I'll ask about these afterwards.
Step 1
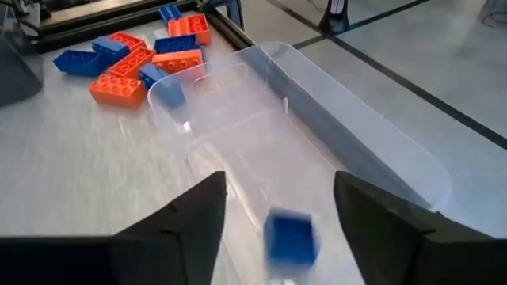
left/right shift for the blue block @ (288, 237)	right by 15 mm
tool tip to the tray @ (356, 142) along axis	122 mm
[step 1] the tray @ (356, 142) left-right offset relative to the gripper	right by 84 mm
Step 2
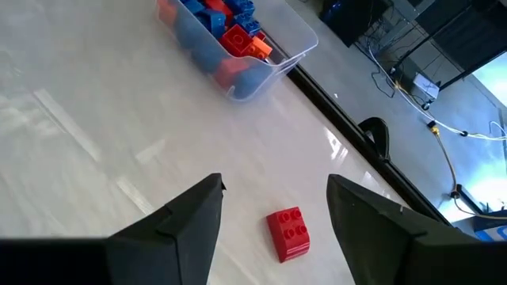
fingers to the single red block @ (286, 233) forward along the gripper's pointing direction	113 mm
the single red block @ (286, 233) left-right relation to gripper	right
